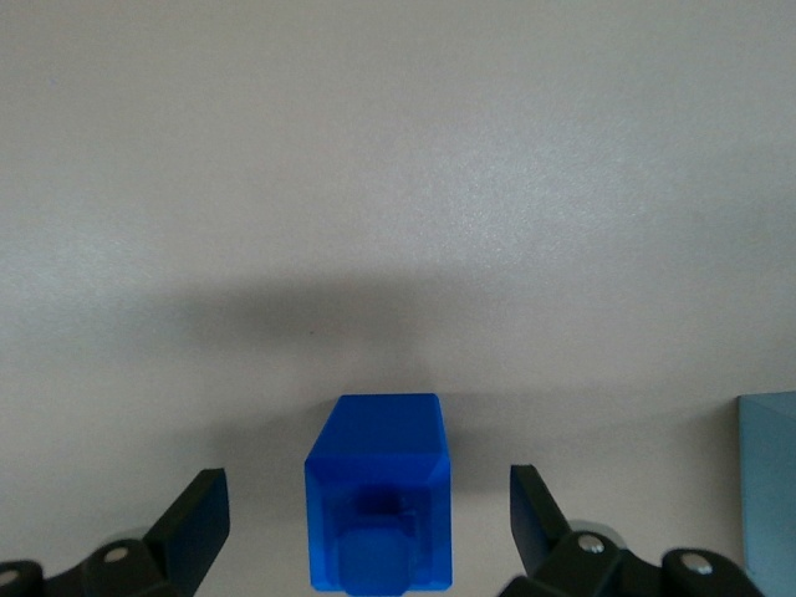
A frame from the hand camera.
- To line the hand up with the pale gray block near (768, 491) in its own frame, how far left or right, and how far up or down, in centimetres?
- The in-plane displacement from the gripper axis to the pale gray block near (768, 491) amounts to 15.8 cm to the right and 3.0 cm down.
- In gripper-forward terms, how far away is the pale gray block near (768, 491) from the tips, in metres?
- The along-axis distance from the fingertips to the pale gray block near (768, 491) works out to 0.036 m.
